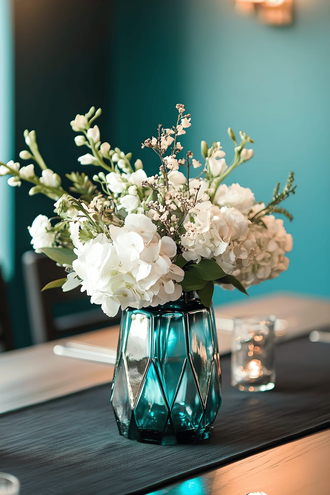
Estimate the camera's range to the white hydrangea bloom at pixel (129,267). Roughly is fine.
Estimated at 1103 mm.
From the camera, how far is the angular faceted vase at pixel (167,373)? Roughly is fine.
Somewhere near 1179 mm.
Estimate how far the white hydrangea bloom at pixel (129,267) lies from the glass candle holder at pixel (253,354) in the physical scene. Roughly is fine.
Looks like 416 mm.
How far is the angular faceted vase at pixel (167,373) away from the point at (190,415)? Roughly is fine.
Estimated: 67 mm.
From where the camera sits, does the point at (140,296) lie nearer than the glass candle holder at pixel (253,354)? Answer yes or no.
Yes.
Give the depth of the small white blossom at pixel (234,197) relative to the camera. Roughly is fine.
The small white blossom at pixel (234,197) sits about 1255 mm away.
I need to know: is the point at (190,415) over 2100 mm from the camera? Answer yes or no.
No.
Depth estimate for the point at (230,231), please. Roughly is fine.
Maybe 1144 mm.
